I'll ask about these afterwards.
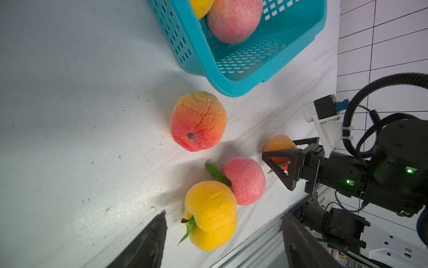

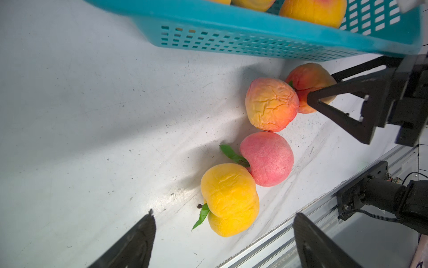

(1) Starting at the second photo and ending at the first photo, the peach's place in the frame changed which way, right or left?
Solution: left
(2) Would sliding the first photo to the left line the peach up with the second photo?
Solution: no
